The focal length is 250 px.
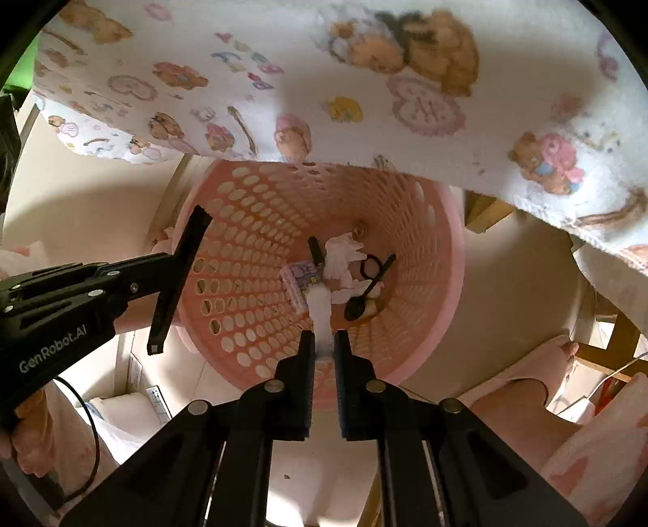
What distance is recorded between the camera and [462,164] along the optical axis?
0.226ft

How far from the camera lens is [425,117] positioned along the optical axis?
62mm

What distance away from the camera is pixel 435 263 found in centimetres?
18.3

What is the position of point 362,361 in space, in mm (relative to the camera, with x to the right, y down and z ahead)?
(16, 37, 98)

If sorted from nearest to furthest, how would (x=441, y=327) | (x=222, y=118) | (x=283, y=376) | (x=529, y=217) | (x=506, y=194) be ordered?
1. (x=506, y=194)
2. (x=283, y=376)
3. (x=222, y=118)
4. (x=441, y=327)
5. (x=529, y=217)

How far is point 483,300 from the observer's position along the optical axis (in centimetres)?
32.2

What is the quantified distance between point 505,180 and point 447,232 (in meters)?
0.096

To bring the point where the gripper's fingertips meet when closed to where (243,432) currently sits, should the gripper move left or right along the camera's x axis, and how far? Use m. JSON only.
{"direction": "left", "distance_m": 0.024}

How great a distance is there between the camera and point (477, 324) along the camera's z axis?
0.322m

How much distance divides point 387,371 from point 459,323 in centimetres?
23.3

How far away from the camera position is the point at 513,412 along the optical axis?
0.216 metres

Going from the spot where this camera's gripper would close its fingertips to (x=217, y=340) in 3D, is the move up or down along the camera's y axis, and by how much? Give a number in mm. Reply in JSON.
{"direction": "down", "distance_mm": 26}

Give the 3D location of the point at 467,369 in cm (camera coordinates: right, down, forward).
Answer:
(22.2, 15.0, 32.0)

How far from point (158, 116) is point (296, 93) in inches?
4.39

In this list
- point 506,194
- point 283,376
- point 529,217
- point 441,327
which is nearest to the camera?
point 506,194

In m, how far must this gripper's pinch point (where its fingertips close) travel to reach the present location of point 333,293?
0.246

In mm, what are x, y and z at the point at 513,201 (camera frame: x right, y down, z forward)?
(65, -24, 64)

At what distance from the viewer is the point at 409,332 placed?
0.191m

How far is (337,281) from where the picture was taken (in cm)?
37.6

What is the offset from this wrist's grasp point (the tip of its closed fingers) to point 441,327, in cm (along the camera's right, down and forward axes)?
(7.5, -0.2, 1.7)

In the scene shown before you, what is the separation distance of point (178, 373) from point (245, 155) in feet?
1.743

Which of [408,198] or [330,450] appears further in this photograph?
[330,450]

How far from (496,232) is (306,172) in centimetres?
29.9

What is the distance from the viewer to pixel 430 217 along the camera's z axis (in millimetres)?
181

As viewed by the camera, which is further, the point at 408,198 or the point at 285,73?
the point at 408,198

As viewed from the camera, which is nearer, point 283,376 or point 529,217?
point 283,376

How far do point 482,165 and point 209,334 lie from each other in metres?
0.235
